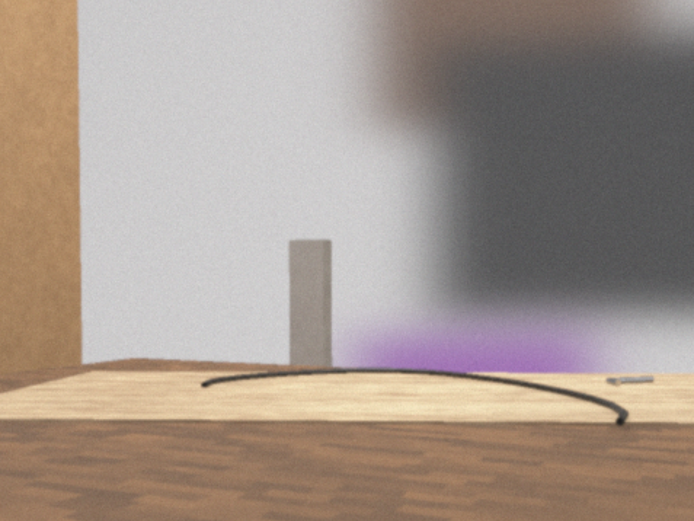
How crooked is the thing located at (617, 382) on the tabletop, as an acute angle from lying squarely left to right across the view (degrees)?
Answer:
9
